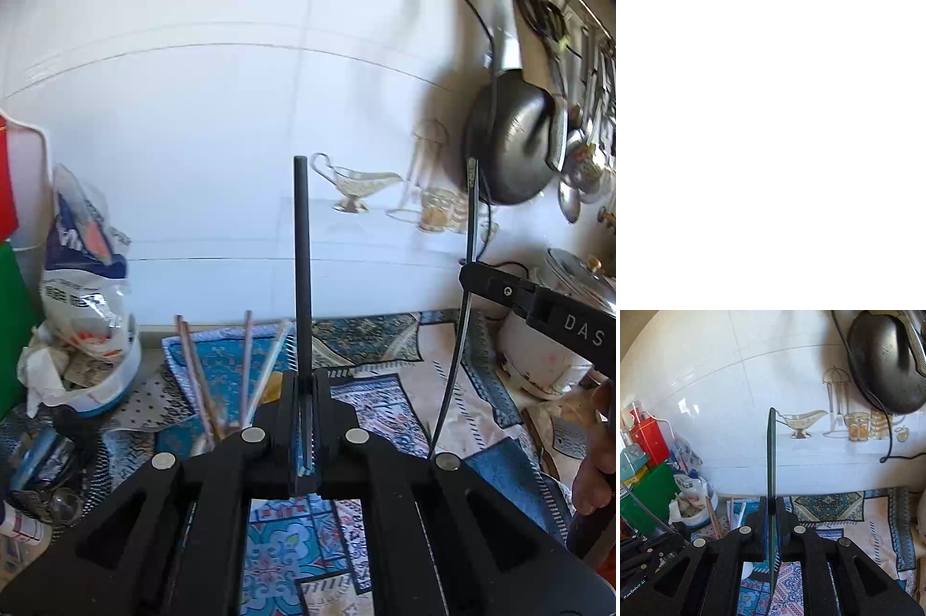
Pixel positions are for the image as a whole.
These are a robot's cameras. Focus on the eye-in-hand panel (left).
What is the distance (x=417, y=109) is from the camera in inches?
11.89

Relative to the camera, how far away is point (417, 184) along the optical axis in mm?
378

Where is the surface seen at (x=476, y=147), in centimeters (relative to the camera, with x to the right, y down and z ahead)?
(22.3, -21.2, 29.4)

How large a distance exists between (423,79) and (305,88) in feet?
0.53

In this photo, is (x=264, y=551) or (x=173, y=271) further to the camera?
(x=173, y=271)

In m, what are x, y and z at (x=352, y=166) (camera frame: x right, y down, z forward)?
(0.058, -0.186, 0.348)

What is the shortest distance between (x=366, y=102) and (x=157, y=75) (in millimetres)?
259

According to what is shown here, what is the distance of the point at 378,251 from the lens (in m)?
0.44

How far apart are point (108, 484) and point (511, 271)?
2.657ft

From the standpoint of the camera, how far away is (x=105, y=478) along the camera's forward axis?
25.5 centimetres

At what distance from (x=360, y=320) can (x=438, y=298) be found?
170 mm

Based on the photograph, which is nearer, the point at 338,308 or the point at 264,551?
the point at 264,551

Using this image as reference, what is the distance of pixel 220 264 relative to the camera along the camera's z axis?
40.7 cm

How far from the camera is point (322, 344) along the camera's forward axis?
52.3cm

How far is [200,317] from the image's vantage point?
18.00 inches

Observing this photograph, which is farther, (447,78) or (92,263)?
(447,78)

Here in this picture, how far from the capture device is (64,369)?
302 mm
